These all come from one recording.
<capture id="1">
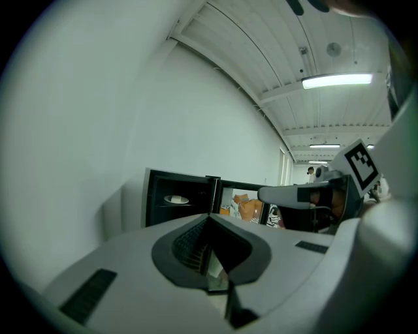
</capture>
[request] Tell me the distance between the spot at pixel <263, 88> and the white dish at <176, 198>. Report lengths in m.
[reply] 2.4 m or so.
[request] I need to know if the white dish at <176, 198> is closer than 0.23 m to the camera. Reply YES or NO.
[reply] NO
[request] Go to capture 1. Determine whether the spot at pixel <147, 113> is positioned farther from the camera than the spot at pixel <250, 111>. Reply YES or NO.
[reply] NO
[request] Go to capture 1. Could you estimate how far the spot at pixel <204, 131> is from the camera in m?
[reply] Roughly 1.1 m.
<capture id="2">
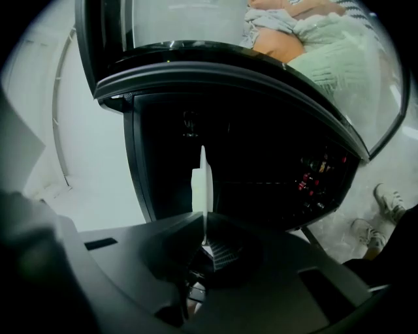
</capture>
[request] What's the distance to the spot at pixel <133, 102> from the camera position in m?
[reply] I'd estimate 0.1 m.
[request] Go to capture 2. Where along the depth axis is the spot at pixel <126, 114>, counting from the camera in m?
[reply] That's 0.1 m.
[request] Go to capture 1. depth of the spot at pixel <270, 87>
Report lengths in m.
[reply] 1.4 m, roughly.
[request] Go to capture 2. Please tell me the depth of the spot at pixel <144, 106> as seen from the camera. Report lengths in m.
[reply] About 0.1 m from the camera.
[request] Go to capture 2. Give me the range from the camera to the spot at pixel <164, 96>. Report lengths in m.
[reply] That's 0.1 m.
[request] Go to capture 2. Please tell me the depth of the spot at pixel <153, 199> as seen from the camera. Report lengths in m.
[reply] The depth is 0.2 m.
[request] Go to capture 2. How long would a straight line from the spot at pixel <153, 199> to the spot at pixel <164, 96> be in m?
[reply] It's about 0.2 m.
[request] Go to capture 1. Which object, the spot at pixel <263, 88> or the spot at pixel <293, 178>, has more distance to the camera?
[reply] The spot at pixel <293, 178> sits farther back.
